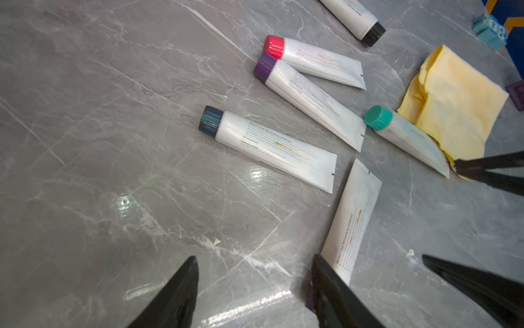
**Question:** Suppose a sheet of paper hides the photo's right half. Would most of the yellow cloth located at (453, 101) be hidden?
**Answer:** yes

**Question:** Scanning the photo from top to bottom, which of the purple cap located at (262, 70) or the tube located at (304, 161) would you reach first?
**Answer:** the purple cap

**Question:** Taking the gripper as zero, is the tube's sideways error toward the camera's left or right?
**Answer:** right

